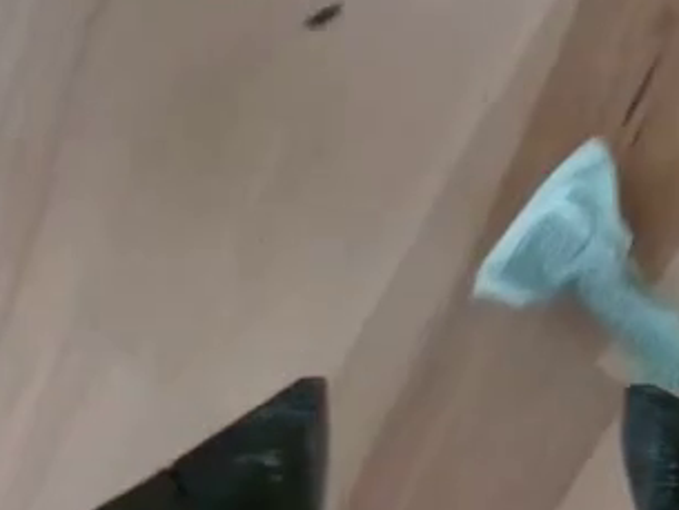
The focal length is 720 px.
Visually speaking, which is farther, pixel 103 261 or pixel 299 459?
pixel 103 261

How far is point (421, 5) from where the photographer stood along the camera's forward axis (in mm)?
125

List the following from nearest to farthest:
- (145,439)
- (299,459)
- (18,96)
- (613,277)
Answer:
(299,459) → (613,277) → (18,96) → (145,439)

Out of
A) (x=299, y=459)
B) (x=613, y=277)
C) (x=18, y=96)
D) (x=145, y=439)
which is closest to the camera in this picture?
(x=299, y=459)

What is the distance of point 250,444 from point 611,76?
0.088 m

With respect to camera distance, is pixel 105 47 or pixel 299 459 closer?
pixel 299 459

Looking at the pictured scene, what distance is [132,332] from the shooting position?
155 mm

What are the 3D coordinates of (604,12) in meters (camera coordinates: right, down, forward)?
(0.045, -0.041, 0.121)

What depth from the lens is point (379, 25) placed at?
5.02 inches

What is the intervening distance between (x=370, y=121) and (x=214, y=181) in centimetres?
3.2

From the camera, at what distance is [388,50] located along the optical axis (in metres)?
0.129

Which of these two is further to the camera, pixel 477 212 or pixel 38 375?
pixel 38 375

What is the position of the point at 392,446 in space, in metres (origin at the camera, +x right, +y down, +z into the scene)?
(0.012, 0.042, 0.154)

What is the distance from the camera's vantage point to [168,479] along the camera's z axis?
76 mm

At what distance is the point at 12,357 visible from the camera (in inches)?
6.35

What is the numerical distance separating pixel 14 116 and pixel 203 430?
0.073m

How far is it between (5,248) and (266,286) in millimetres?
53

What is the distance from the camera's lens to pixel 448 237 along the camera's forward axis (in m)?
0.138

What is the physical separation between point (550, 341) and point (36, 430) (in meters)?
0.115

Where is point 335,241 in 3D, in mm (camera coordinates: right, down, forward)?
(0, -2, 141)

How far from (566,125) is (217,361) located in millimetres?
85

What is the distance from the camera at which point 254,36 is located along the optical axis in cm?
13.2

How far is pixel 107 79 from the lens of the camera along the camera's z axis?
138 mm
